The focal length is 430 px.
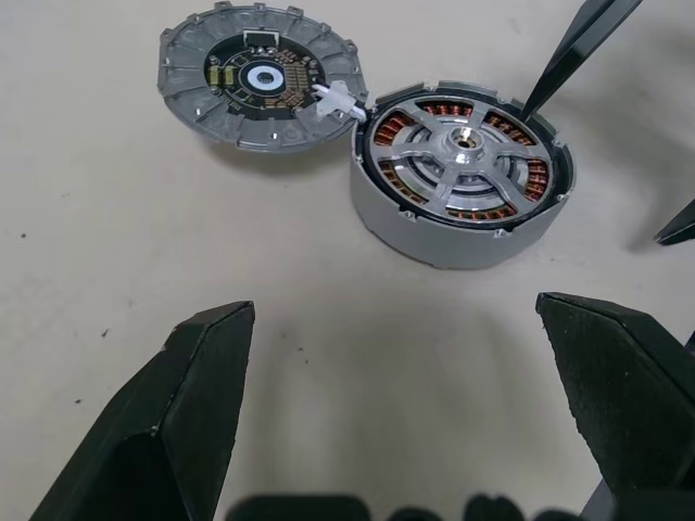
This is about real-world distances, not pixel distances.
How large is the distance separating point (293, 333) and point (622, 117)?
0.209 meters

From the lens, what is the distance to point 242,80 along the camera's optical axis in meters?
0.173

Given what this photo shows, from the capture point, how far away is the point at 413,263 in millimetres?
176

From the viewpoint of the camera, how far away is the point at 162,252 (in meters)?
0.169

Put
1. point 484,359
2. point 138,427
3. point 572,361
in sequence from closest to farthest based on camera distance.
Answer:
point 138,427 → point 572,361 → point 484,359

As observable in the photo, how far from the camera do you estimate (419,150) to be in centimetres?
16.9

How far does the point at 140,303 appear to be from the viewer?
15.7cm

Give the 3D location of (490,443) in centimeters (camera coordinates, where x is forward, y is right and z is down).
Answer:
(14.0, 4.7, 6.0)

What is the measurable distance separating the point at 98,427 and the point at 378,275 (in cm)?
12.3

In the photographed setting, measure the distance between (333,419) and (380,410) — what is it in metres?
0.016

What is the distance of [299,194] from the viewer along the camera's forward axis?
190 millimetres

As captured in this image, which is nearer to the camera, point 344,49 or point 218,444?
point 218,444

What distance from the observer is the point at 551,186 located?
0.548 ft

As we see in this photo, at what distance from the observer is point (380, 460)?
0.134 m

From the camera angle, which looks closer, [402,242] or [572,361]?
[572,361]

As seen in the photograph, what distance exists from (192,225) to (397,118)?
3.80 inches

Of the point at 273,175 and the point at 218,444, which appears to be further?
the point at 273,175

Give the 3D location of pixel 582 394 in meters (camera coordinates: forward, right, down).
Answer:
(0.086, 0.047, 0.027)

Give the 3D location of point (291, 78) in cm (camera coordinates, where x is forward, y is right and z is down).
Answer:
(17.9, -2.4, -7.7)

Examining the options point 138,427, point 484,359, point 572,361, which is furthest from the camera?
point 484,359

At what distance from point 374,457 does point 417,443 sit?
1.5 centimetres

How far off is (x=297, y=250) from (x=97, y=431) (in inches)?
4.71

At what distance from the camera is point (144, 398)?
63 millimetres
